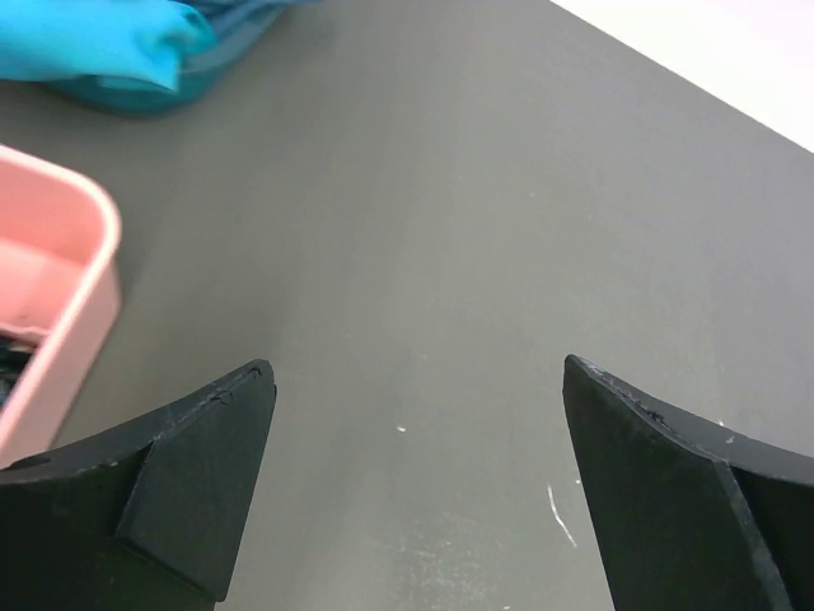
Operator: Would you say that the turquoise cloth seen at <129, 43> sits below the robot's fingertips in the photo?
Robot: no
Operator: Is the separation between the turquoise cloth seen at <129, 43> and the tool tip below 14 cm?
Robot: no
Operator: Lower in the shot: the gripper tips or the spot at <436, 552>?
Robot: the spot at <436, 552>
